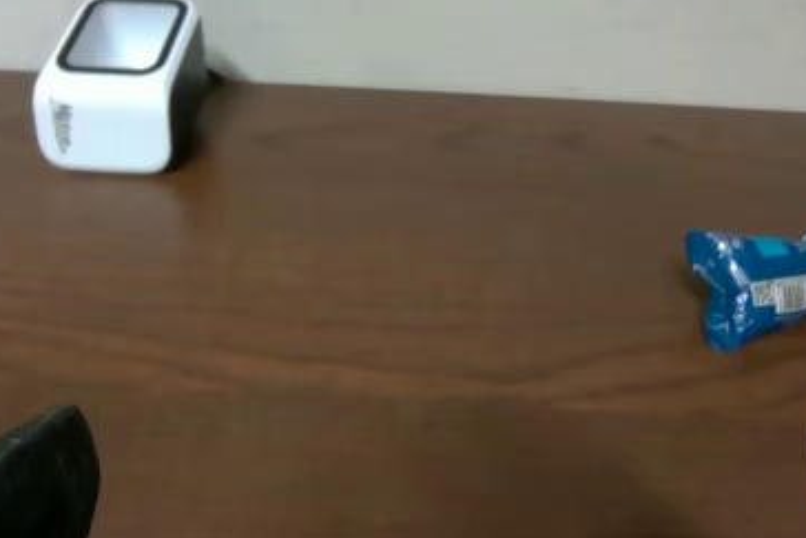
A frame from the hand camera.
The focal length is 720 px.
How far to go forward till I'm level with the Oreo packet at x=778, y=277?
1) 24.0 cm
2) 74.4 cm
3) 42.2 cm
1)

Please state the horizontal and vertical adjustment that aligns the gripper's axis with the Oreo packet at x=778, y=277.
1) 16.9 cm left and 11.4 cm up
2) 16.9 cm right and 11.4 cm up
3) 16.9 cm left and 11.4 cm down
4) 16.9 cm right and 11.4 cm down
4)

